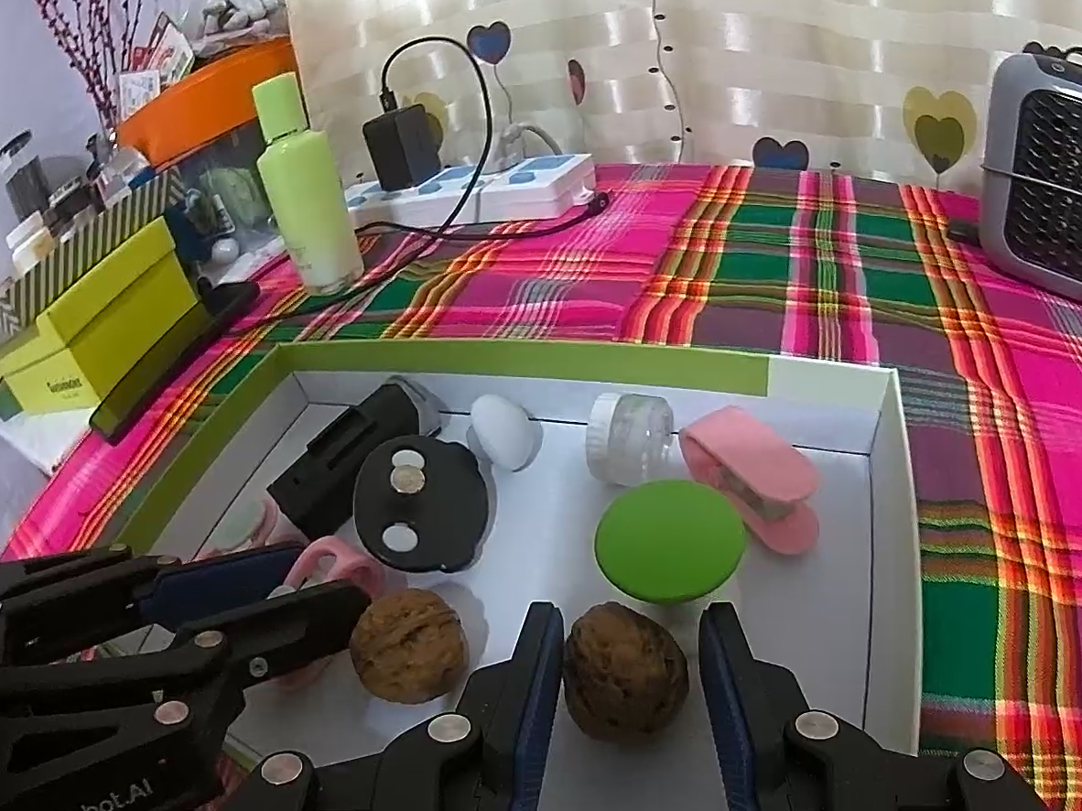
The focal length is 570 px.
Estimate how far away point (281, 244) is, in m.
0.459
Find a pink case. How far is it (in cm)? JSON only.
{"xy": [733, 453], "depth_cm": 14.8}
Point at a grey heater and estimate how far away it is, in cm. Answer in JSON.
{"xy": [1079, 243], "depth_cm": 20.3}
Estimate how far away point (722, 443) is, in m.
0.152
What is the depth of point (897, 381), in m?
0.141
